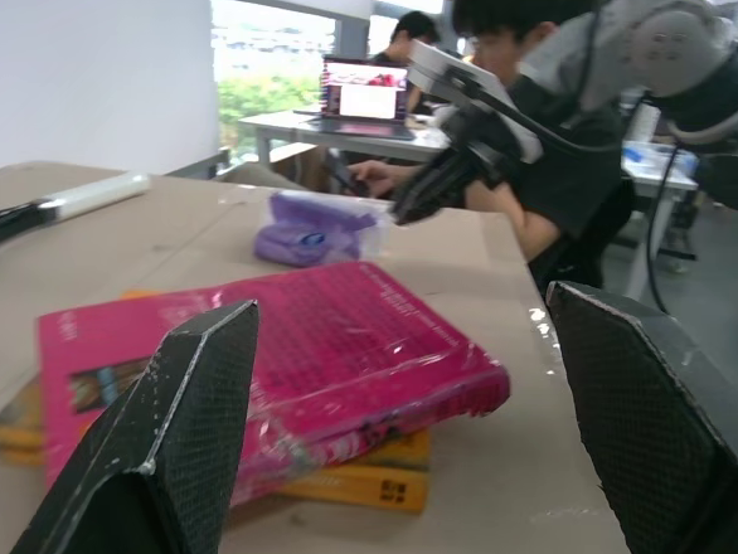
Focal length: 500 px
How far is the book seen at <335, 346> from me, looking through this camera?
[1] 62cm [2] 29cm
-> 2
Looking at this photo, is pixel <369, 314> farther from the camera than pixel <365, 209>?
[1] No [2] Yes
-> 1
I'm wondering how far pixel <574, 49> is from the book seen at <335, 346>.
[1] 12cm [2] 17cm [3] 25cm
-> 3
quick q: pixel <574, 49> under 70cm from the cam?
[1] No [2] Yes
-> 2
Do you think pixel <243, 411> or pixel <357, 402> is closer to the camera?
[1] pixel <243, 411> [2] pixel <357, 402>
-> 1
